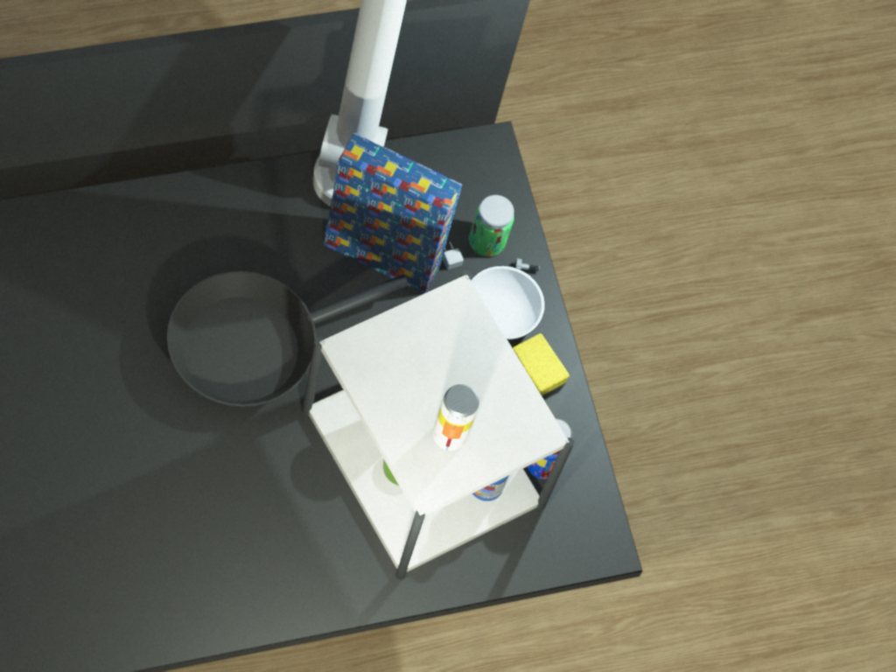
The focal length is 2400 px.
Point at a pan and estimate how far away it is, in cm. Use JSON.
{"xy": [250, 335], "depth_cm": 390.9}
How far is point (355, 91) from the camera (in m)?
3.796
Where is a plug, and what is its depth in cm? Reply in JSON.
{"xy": [452, 258], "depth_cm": 399.5}
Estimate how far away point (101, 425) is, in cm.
381.3
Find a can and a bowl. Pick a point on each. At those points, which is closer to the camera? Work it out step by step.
Can: pixel (456, 416), depth ≈ 346.6 cm
Bowl: pixel (510, 299), depth ≈ 399.7 cm
Depths: 346.6 < 399.7
Closer: can
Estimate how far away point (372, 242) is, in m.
3.918
